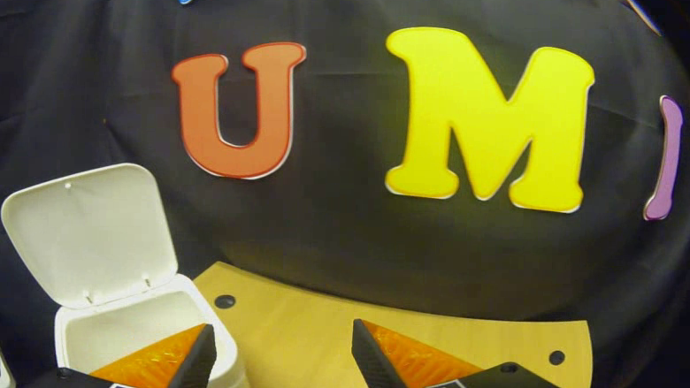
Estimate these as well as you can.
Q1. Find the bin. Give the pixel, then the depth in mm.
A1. (132, 334), 259mm

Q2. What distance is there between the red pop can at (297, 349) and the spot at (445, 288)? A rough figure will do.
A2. I can't find the red pop can in this picture.

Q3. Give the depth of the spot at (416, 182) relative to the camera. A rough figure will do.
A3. Approximately 444mm.

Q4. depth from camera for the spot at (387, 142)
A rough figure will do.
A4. Approximately 438mm.

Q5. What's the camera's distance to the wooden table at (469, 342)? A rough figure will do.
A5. Approximately 496mm.

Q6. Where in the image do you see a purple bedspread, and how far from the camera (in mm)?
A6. There isn't a purple bedspread in this view.

